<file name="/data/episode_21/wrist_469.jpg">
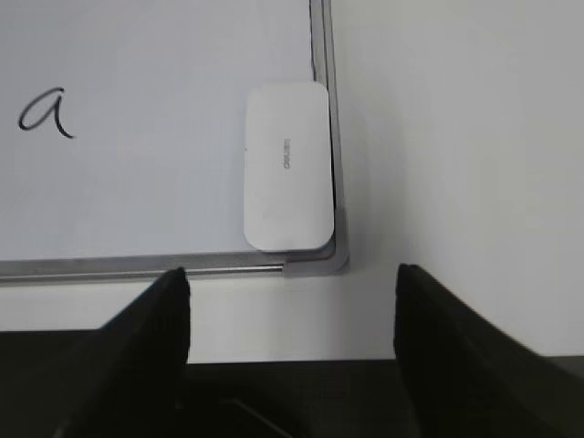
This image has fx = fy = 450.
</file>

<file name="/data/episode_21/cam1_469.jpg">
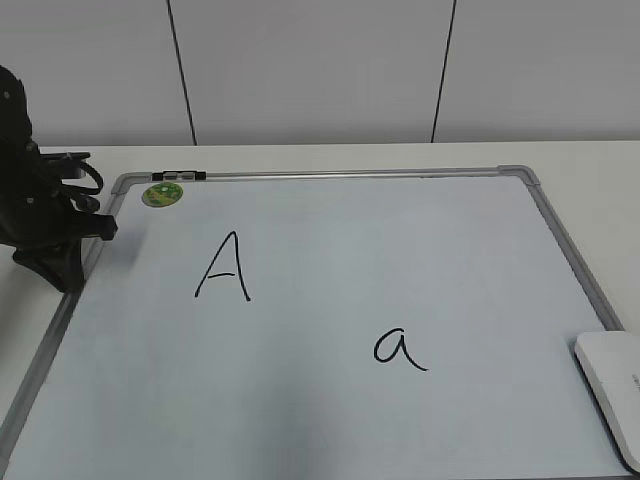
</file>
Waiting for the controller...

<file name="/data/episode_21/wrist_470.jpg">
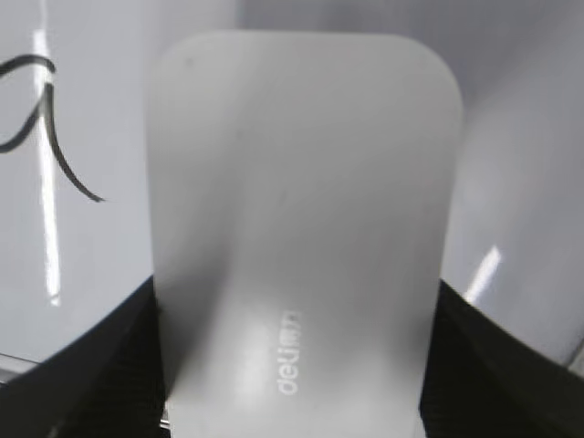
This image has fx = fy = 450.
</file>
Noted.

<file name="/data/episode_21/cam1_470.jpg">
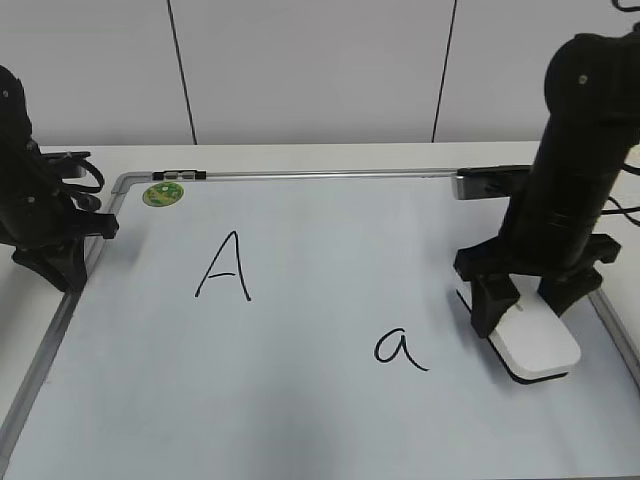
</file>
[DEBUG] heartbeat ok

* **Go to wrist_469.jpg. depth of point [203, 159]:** 360 millimetres
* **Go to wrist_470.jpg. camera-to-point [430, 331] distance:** 98 millimetres
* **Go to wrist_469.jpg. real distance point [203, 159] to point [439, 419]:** 297 millimetres
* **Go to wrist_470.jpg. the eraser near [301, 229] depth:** 95 millimetres
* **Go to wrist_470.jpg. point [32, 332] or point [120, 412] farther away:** Point [32, 332]
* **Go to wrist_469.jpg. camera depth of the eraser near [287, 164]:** 322 millimetres
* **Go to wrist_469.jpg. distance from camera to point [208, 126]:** 371 millimetres
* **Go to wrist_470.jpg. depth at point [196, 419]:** 111 millimetres
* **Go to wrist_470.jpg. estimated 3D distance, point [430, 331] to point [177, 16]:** 118 millimetres
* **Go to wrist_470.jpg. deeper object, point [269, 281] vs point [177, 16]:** Point [177, 16]
